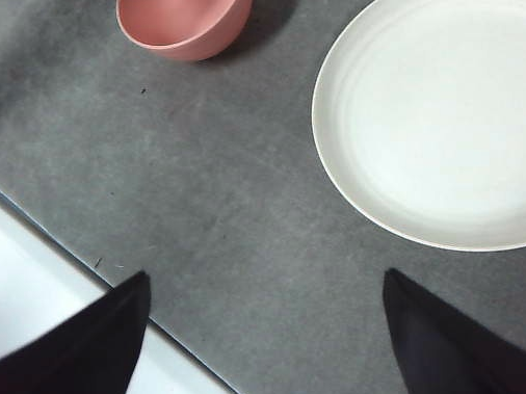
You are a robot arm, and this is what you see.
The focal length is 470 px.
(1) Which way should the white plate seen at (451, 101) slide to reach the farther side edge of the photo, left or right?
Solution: Left.
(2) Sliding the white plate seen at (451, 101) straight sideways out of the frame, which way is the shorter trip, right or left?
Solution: Right.
